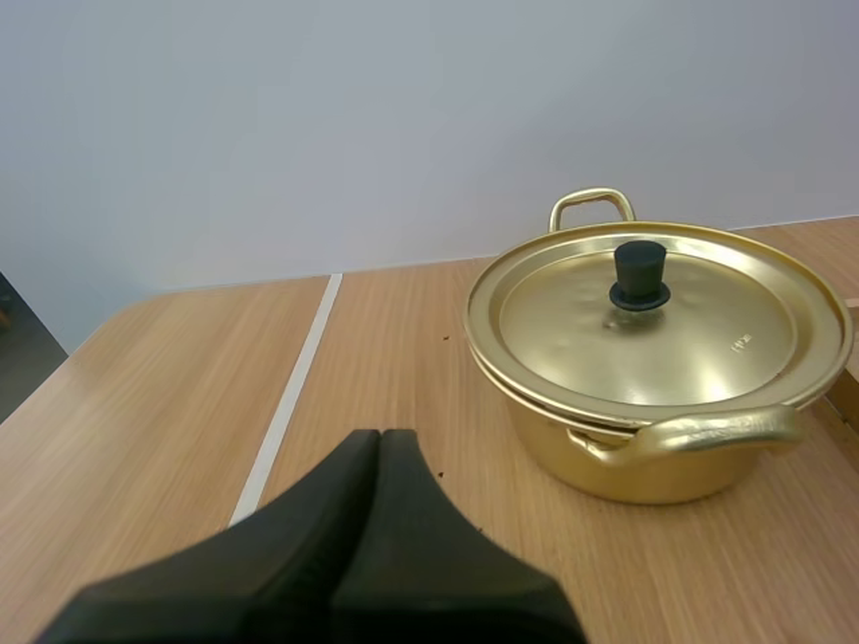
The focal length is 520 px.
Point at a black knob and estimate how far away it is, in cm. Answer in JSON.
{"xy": [639, 289], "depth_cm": 24.2}
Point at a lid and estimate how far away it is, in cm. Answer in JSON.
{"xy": [634, 322], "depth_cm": 23.9}
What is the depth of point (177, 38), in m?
0.374
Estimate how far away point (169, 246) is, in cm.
48.1
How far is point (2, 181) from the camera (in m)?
0.449
